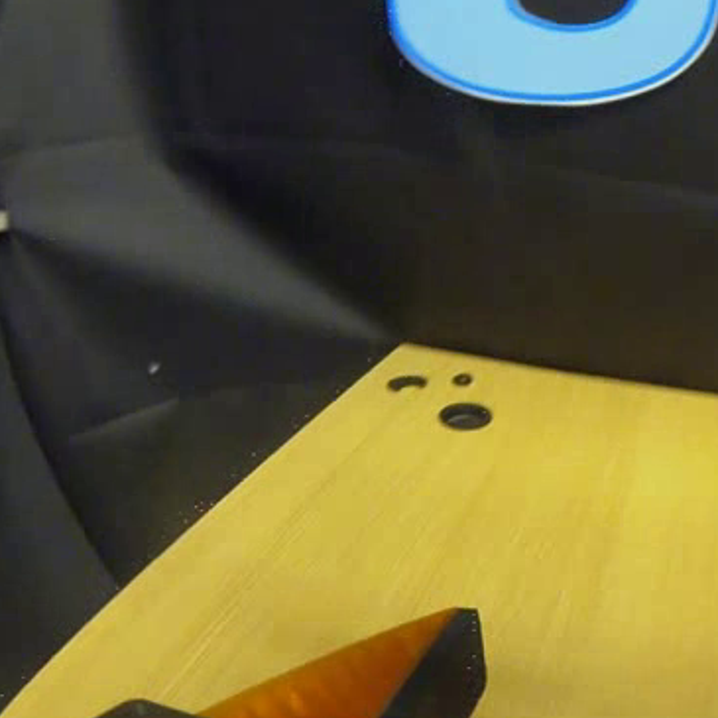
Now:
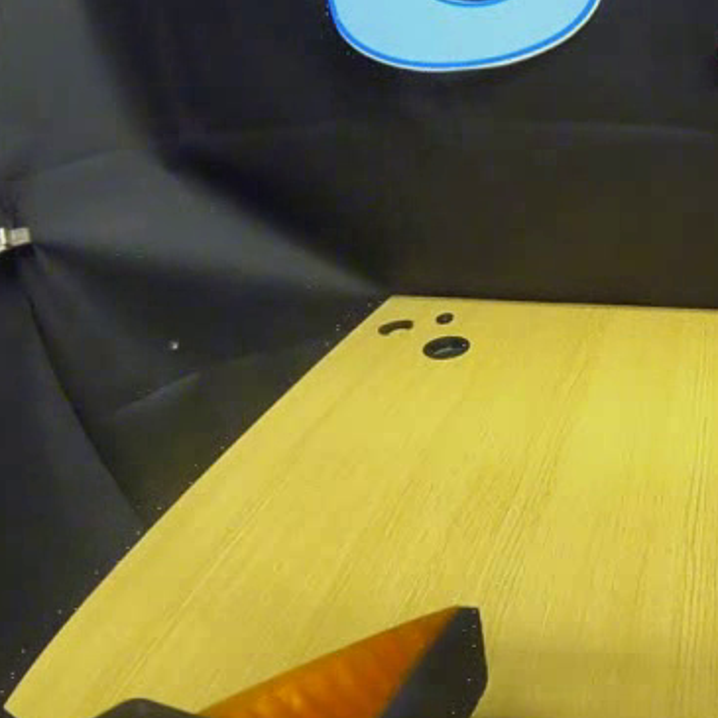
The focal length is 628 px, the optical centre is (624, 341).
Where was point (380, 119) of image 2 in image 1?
[425, 145]
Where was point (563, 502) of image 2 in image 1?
[606, 627]
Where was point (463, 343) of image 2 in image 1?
[484, 412]
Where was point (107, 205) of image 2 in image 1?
[98, 200]
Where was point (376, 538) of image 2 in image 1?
hidden
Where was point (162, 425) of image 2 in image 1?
[129, 456]
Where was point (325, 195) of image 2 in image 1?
[346, 224]
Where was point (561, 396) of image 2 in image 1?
[598, 491]
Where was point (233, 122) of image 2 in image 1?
[253, 126]
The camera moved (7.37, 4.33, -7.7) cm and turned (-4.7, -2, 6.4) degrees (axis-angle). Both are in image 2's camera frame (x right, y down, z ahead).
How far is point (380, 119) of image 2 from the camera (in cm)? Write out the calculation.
In image 1: (425, 145)
Lens distortion: too large to triangulate
Depth ≈ 62.5 cm
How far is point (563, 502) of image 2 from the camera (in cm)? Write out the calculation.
In image 1: (606, 627)
Lens distortion: too large to triangulate
Depth ≈ 48.9 cm
